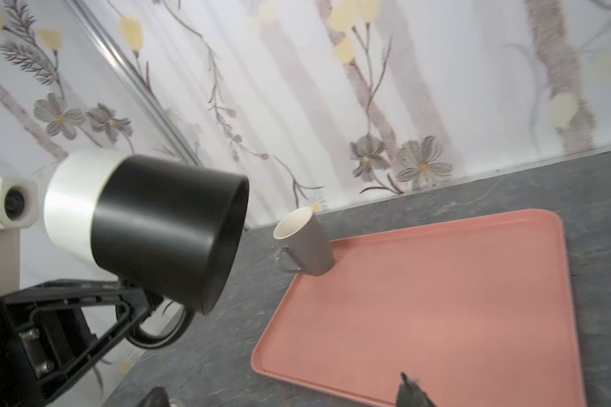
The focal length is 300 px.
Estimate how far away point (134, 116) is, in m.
0.83
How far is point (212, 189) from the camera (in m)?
0.17
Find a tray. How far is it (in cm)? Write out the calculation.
Location: (443, 299)
Opposite edges: (251, 366), (577, 324)
Size in the image = √((577 - 251)² + (366 - 324)²) = 329 px
True size ≈ 38.0 cm
Distance from the camera = focal length × true size / size in the image = 300 × 38.0 / 329 = 34.7 cm
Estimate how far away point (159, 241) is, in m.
0.16
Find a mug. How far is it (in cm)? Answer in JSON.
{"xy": [146, 235], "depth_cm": 16.1}
